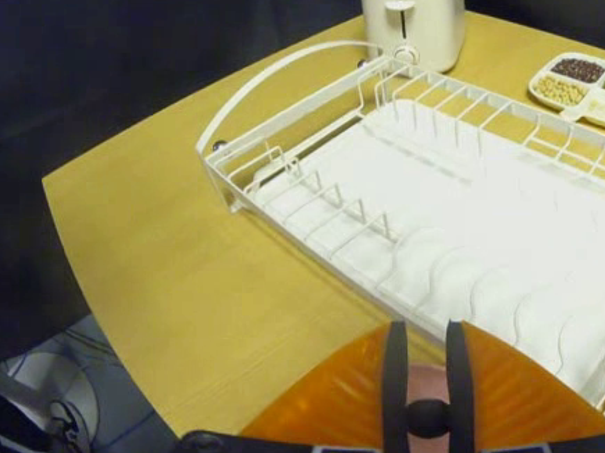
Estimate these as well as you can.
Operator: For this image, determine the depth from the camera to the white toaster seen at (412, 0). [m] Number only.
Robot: 0.458
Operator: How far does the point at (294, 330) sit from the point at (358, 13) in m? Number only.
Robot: 0.868
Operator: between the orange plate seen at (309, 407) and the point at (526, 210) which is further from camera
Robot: point at (526, 210)
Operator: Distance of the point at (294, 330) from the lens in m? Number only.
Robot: 0.352
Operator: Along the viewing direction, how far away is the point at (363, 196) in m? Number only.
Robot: 0.426
